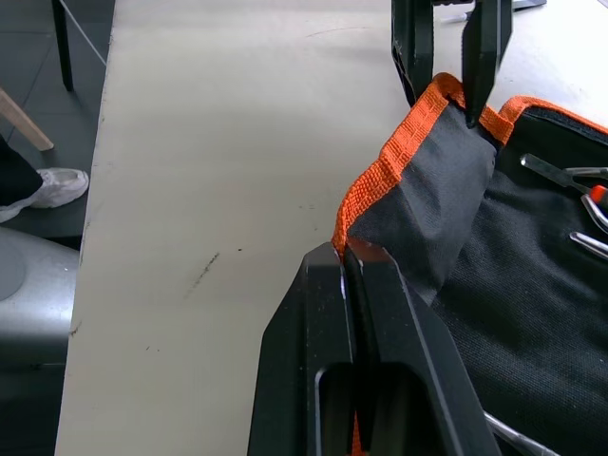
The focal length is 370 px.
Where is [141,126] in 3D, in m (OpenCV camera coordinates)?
(-0.075, -0.045, 0.168)

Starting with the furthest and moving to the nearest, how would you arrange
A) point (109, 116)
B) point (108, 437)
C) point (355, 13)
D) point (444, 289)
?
point (355, 13) > point (109, 116) > point (444, 289) > point (108, 437)

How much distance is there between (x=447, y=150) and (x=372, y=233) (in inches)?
2.53

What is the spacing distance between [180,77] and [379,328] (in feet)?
0.596

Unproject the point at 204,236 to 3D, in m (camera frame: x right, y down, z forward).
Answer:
(-0.037, 0.004, 0.139)

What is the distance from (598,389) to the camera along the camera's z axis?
4.42 inches

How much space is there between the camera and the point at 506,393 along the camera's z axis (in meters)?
0.110

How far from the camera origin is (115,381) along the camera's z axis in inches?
4.15

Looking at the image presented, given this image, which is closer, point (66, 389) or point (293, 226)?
point (66, 389)

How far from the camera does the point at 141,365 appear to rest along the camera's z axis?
109 millimetres

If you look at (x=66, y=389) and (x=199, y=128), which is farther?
(x=199, y=128)

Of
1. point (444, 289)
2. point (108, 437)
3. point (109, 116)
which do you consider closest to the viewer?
point (108, 437)

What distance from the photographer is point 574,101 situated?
8.36 inches

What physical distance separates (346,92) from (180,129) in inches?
3.61

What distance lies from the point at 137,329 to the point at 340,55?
0.194m

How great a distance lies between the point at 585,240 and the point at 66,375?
19.3 centimetres

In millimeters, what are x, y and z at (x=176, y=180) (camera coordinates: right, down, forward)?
(-53, -18, 153)

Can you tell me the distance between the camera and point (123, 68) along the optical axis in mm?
186

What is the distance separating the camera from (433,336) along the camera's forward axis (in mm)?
61

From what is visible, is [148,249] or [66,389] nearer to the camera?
[66,389]

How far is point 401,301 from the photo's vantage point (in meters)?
0.065

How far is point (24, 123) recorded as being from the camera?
0.909m

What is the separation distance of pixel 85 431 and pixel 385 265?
90 mm
